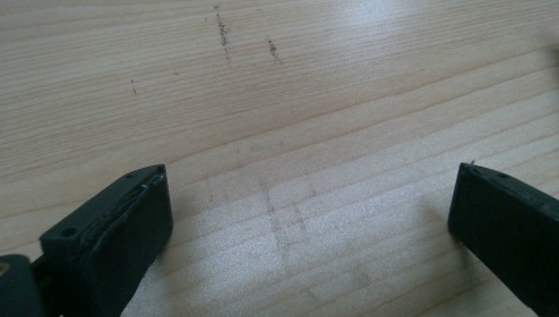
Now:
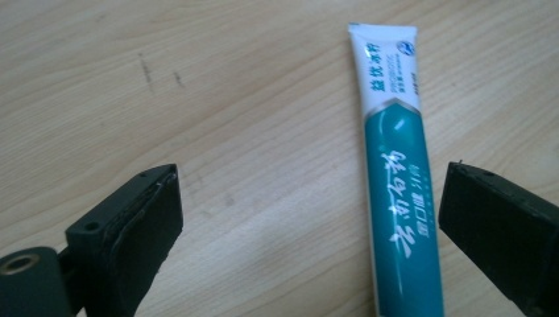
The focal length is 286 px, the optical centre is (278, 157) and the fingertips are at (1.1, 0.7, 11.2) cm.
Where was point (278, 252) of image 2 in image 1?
out of view
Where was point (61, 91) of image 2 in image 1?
[80, 33]
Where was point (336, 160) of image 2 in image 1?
out of view
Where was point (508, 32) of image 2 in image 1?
out of view
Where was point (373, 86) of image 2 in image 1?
out of view
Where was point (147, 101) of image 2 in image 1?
[217, 70]
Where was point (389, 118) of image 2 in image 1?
out of view
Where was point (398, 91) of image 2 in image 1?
out of view
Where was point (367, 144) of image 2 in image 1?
out of view
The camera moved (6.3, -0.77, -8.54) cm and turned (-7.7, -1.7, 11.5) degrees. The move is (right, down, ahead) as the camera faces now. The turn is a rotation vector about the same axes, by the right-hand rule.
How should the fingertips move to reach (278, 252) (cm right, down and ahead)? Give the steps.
In image 1: out of view, so can't triangulate
Estimated depth ≈ 16.3 cm
Right of the camera = (x - centre x) × depth / focal length = (278 - 278) × 16.3 / 286 = 0.0 cm
Down from the camera = (y - centre y) × depth / focal length = (252 - 157) × 16.3 / 286 = 5.4 cm
Offset = (right, down, depth) - fingertips = (0.0, 5.4, 16.3) - (1.1, 0.7, 11.2) = (-1.1, 4.7, 5.1) cm
Between the fingers? no
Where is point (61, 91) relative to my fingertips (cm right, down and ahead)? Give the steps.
In image 1: (80, 33)
Lens distortion: small
With the camera's turn undone = (80, 33) rotated by (7.7, 1.7, -11.5) degrees = (56, 32)
Parallax in y = 32 - 91 = -59 px
Pixels from centre = 32 - 157 = -125 px
Depth = (focal length × move down - pixels from centre × move ahead) / parallax = (286 × (-0.77) - (-125) × (-8.54)) / (-59) = (-220.22 - 1067.5) / (-59) = -1287.72 / (-59) = 21.8 cm
Right of the camera ≈ -16.7 cm
Down from the camera ≈ -5.1 cm
Offset = (right, down, depth) - fingertips = (-16.7, -5.1, 21.8) - (1.1, 0.7, 11.2) = (-17.8, -5.8, 10.6) cm
Between the fingers? no
